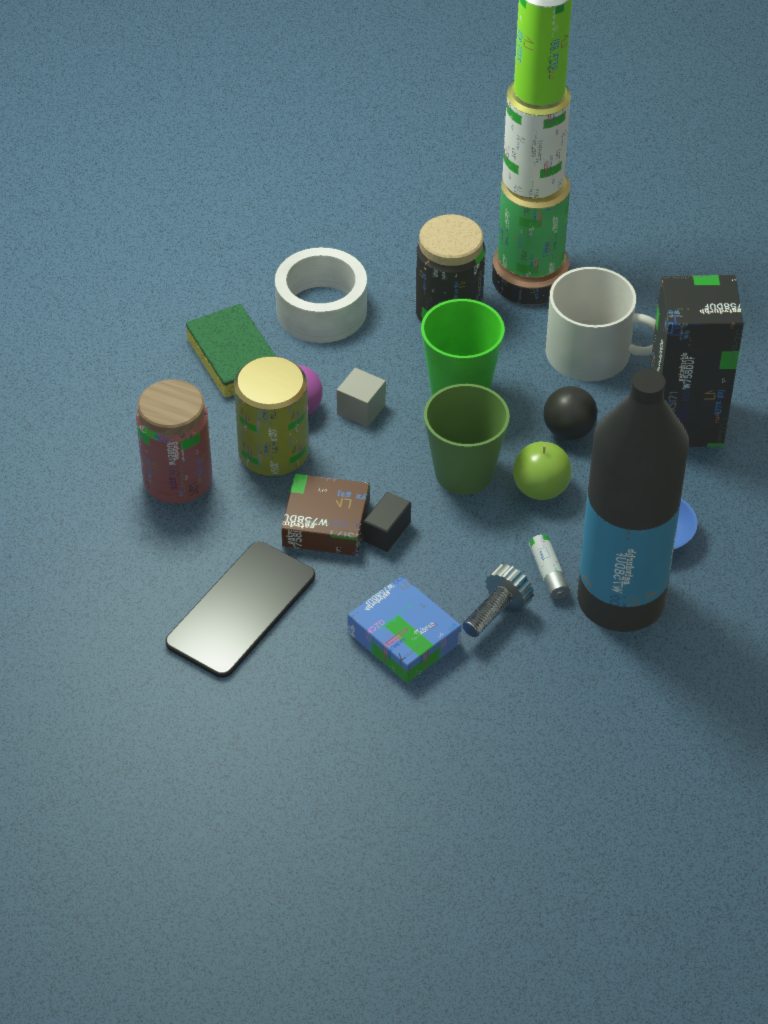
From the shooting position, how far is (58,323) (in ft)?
8.645

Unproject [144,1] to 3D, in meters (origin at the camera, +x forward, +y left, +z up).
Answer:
(3.007, 0.301, 0.641)

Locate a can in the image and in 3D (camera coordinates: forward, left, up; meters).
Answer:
(535,146), at (2.495, -0.158, 0.381)

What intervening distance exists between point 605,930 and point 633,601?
34.3 centimetres

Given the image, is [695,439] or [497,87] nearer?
[695,439]

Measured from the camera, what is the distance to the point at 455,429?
2.489 m

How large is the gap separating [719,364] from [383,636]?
1.467ft

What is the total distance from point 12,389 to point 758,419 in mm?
797

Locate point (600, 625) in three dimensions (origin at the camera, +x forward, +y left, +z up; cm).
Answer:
(236.2, -21.3, -11.2)

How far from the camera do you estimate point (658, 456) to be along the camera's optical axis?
2.177 meters

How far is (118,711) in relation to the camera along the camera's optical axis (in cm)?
229.4

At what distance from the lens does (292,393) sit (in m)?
2.416

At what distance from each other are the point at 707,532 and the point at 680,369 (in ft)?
0.553

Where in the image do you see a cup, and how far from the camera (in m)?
(461, 343), 2.552 m

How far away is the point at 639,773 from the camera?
2.249 meters

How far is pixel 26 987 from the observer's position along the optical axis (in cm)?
210.0

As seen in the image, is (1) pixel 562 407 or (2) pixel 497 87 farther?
(2) pixel 497 87

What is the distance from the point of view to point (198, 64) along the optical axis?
2927mm

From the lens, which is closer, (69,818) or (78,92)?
(69,818)
